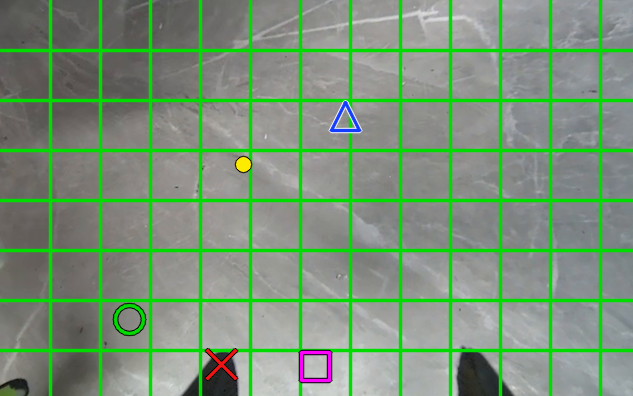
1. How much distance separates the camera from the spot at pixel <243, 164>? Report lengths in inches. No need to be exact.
8 inches or so.
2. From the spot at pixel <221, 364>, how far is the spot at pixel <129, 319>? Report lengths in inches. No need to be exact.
Roughly 5 inches.
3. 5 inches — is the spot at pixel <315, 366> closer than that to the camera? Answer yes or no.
no
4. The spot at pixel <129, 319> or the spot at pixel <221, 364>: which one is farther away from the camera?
My answer is the spot at pixel <129, 319>.
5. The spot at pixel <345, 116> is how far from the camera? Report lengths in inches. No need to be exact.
Roughly 7 inches.
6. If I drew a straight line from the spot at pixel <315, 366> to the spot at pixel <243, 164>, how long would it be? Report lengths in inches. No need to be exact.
About 4 inches.
